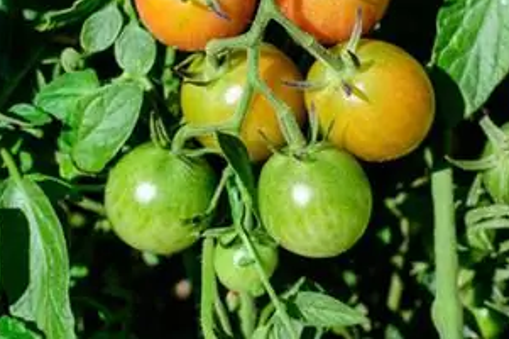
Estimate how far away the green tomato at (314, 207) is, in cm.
41.4
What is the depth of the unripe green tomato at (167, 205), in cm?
43.2
